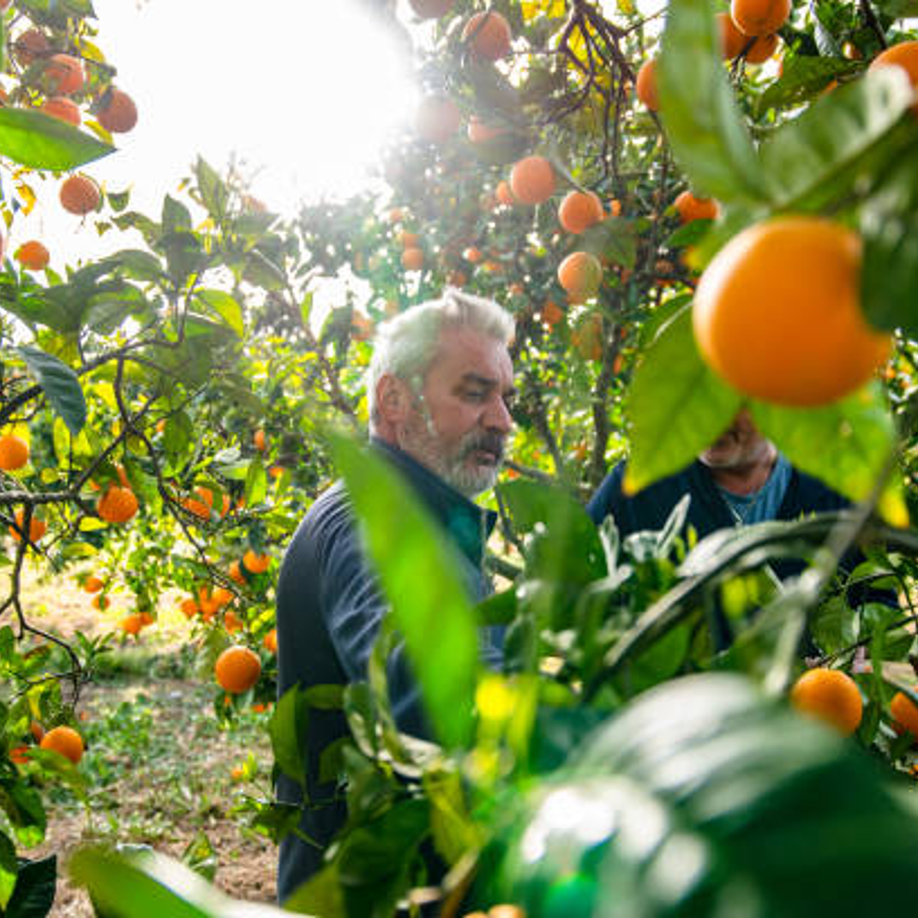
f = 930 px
| viewer distance to the point at (705,115) (cm) | 36 |
| more distant of the point at (678,343) / the ripe orange at (788,313) | point at (678,343) |
| depth at the green leaf at (417,588) (cm) | 33 |
| distance camera to the point at (804,446) (cm) | 41 |
